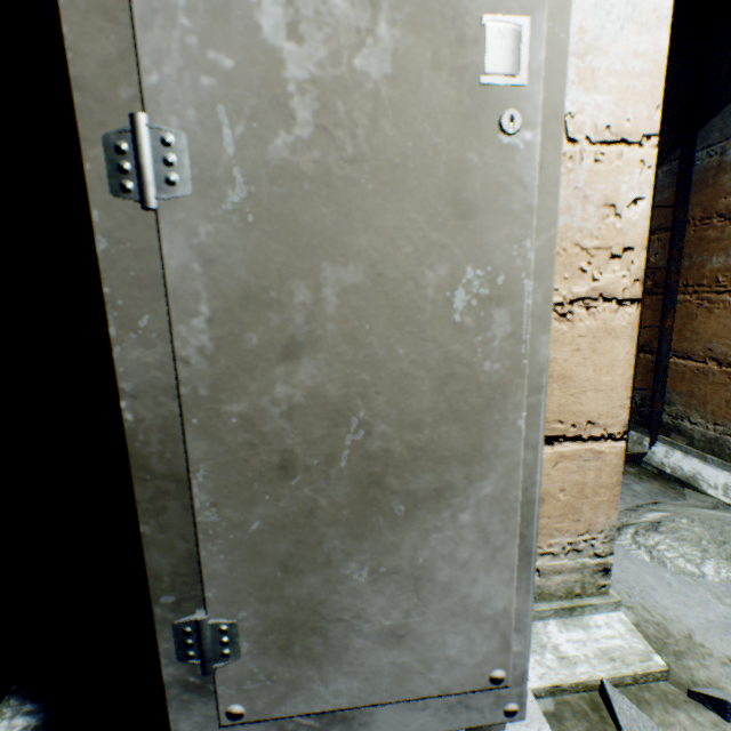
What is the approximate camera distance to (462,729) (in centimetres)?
67

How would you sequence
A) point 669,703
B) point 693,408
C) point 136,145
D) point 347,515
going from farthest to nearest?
point 693,408 > point 669,703 > point 347,515 > point 136,145

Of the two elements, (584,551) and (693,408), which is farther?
(693,408)

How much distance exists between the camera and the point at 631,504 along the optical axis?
167 centimetres

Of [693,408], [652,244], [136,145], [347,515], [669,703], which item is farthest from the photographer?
[652,244]

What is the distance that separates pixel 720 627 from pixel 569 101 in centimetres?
146

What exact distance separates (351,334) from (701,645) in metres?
1.34

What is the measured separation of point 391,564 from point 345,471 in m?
0.17

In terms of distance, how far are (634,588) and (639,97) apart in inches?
54.8

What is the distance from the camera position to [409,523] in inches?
21.0

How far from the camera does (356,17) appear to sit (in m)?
0.41

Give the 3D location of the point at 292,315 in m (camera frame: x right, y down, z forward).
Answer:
(-0.09, -0.06, 0.46)

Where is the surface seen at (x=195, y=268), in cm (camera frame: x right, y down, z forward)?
(-20, -12, 44)

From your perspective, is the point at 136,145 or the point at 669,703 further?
the point at 669,703

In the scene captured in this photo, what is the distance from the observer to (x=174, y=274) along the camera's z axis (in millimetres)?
440

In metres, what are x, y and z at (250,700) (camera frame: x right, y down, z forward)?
(-0.18, 0.51, 0.56)

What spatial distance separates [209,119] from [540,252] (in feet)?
1.44

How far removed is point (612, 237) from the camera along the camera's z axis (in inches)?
31.2

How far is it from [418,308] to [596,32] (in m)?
0.73

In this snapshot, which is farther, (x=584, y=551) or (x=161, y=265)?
(x=584, y=551)

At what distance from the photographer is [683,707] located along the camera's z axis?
0.85 m

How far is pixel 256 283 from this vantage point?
0.45 m

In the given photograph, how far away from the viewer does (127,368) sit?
1.53 feet
